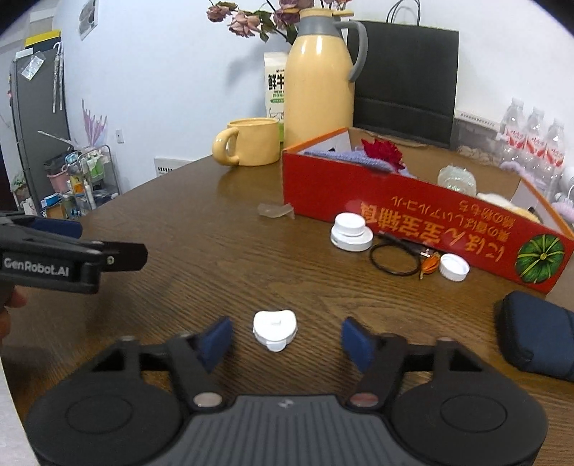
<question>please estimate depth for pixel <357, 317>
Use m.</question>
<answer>0.181</answer>
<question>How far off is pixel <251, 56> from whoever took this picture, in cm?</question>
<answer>66.9</answer>
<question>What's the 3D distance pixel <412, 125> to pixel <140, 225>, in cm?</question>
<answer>54.6</answer>
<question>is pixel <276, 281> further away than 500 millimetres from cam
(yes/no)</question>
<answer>No.</answer>
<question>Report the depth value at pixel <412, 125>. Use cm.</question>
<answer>47.9</answer>
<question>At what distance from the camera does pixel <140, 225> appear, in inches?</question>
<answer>11.4</answer>
